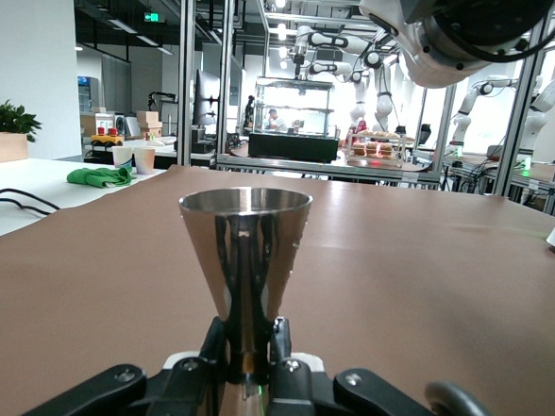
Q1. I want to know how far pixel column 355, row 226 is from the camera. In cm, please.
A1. Around 76.3 centimeters.

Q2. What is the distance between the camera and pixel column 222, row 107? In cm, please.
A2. Around 192.2 centimeters.

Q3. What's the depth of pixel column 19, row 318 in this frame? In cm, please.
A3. Around 34.1 centimeters.

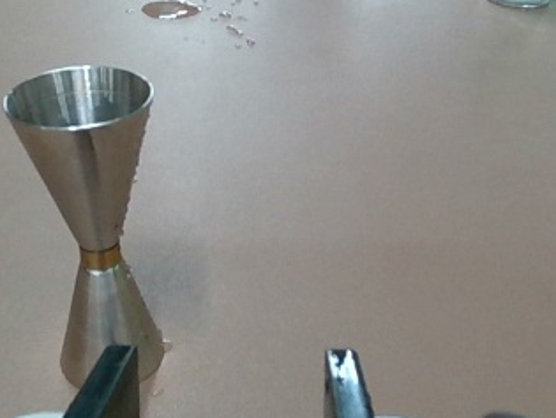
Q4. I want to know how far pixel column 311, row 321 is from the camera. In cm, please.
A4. Around 30.6 centimeters.

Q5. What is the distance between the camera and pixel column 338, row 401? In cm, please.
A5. Around 14.2 centimeters.

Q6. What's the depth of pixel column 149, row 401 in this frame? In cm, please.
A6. Around 26.8 centimeters.

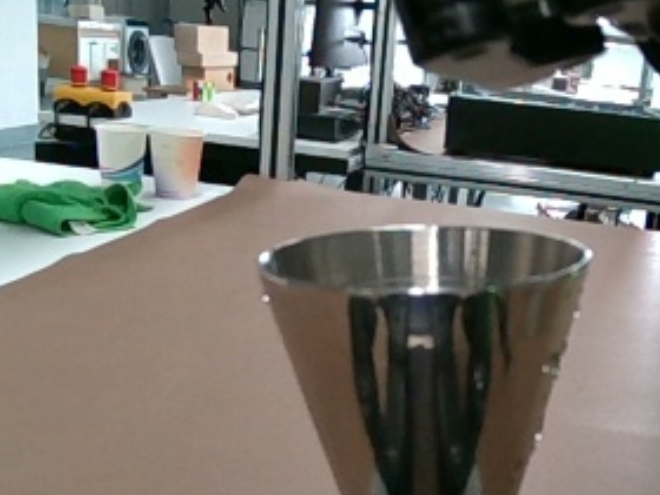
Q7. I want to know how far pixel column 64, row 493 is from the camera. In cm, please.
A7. Around 47.1 centimeters.

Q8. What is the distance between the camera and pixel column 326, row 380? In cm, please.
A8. Around 12.4 centimeters.

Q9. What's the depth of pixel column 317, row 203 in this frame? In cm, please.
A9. Around 125.6 centimeters.

